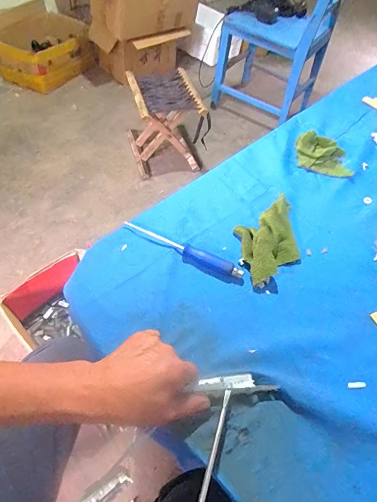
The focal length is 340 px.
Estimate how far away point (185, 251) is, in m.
0.48
